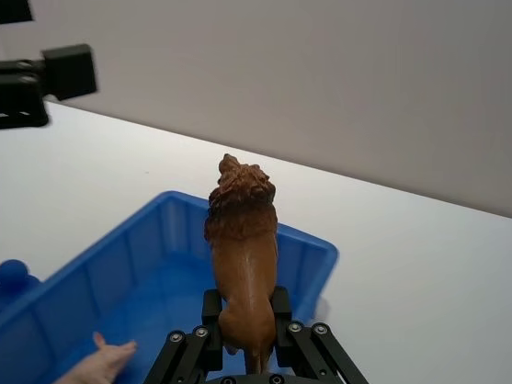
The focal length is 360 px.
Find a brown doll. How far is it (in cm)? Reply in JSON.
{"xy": [242, 235], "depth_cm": 16.2}
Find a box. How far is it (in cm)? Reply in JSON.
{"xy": [109, 280], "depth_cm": 30.6}
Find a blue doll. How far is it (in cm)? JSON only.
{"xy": [12, 282], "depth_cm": 30.7}
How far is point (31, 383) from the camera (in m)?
0.258
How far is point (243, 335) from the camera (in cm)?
14.8
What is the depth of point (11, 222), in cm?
42.8
